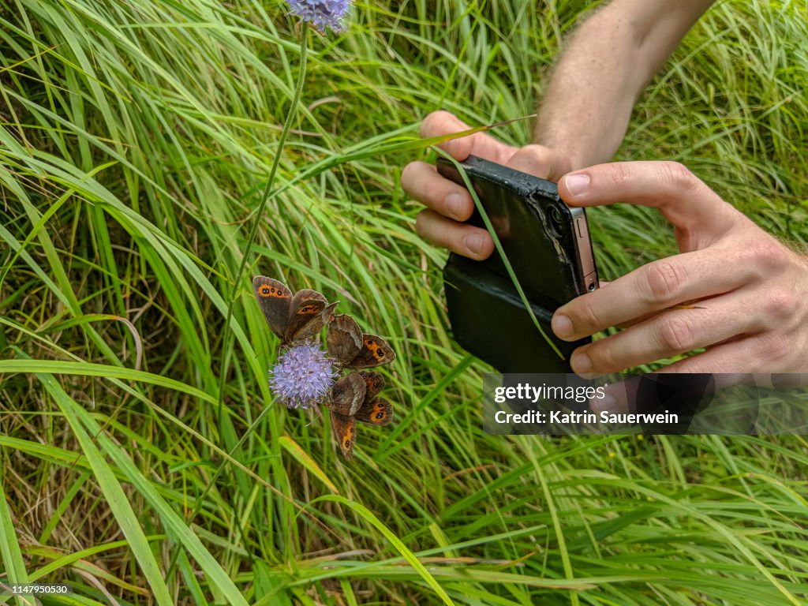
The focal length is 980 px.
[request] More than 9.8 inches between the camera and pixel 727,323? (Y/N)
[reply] Y
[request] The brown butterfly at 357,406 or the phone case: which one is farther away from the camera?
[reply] the phone case
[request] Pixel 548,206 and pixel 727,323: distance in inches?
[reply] around 4.3 inches
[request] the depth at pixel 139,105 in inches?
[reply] around 20.1 inches
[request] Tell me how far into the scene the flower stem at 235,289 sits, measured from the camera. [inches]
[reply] around 14.6 inches
